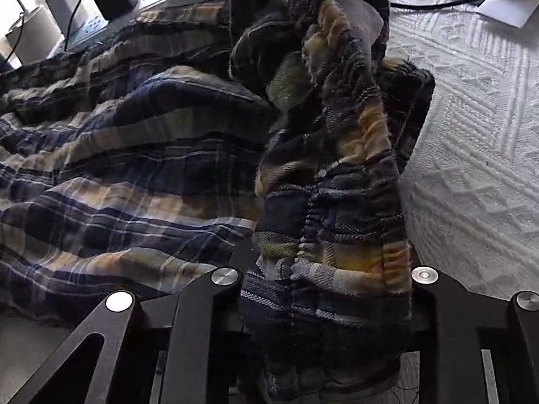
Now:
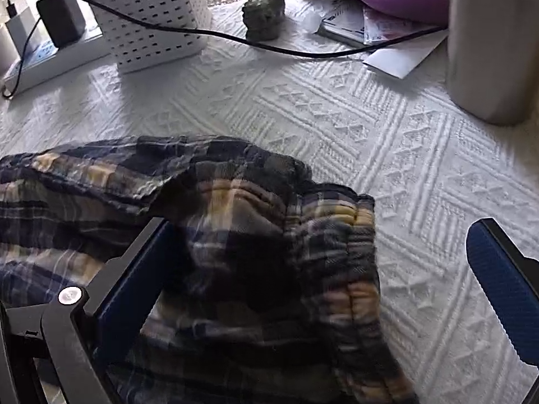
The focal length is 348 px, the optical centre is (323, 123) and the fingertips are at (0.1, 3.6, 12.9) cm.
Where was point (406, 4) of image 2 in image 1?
out of view
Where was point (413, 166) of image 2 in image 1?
out of view
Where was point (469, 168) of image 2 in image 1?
out of view
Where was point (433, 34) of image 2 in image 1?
out of view
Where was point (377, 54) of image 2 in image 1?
[486, 4]
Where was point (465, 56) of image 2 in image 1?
out of view
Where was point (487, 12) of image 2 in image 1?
out of view
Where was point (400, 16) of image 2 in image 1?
out of view
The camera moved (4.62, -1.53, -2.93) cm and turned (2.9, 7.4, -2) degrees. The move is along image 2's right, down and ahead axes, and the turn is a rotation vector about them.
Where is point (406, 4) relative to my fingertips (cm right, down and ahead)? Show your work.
In image 1: out of view, so can't triangulate
Estimated depth: about 25.8 cm
Right of the camera: about 6.6 cm
Down from the camera: about -9.4 cm
Offset = (right, down, depth) - fingertips = (6.6, -9.4, 25.8) - (0.1, 3.6, 12.9) = (6.5, -13.0, 12.9) cm
If I closed now, would that point be between the fingertips? no
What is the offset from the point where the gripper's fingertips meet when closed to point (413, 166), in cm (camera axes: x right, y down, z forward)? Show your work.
In image 1: out of view, so can't triangulate
Estimated depth: about 19.4 cm
Right of the camera: about 5.2 cm
Down from the camera: about 2.4 cm
Offset = (right, down, depth) - fingertips = (5.2, 2.4, 19.4) - (0.1, 3.6, 12.9) = (5.1, -1.2, 6.5) cm
If I closed now, would that point be between the fingertips? no
